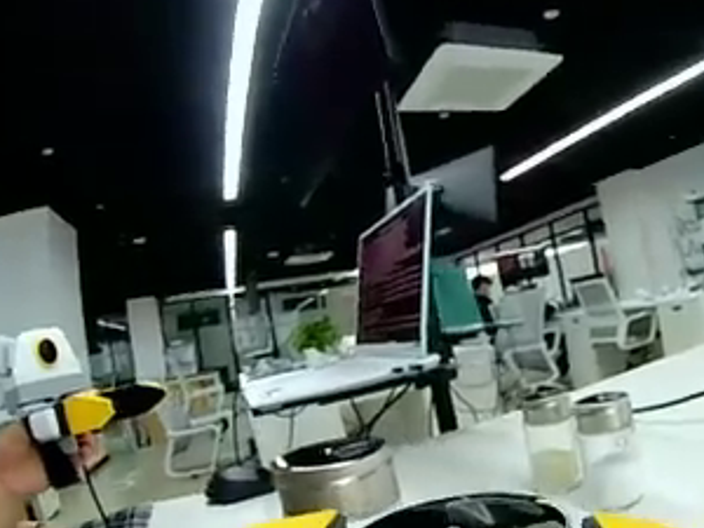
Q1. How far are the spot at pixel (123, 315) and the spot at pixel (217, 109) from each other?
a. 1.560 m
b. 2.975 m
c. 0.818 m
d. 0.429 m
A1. b. 2.975 m

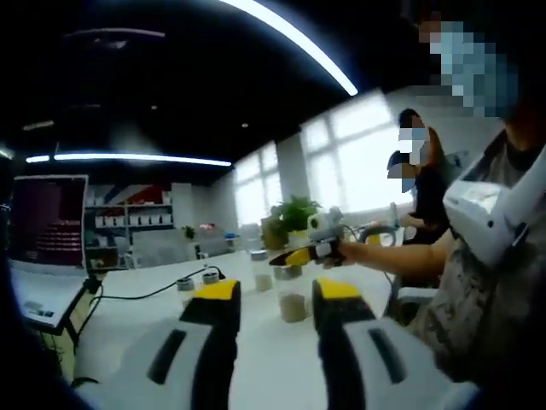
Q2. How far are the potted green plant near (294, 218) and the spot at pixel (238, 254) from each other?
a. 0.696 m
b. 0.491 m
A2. b. 0.491 m

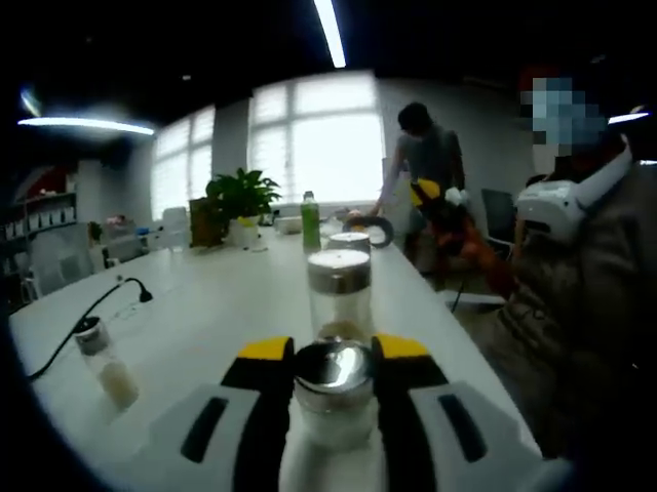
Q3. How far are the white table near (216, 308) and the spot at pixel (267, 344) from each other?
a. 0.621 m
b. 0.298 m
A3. b. 0.298 m

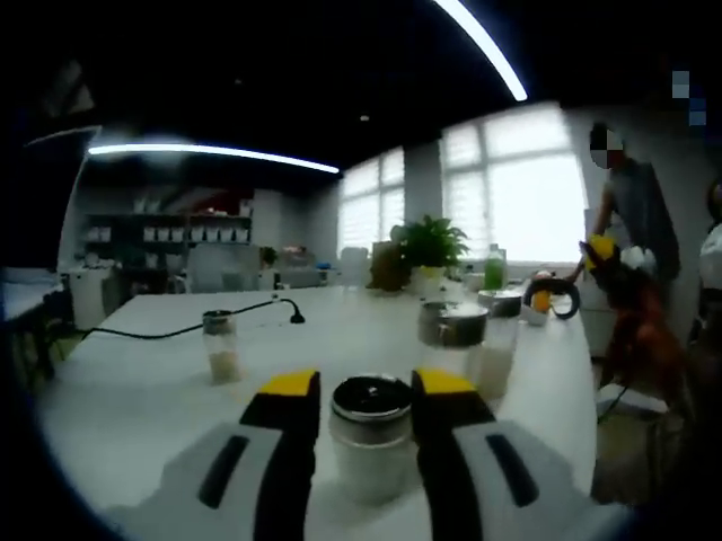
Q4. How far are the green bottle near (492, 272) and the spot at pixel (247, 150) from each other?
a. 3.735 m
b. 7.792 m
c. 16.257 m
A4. a. 3.735 m

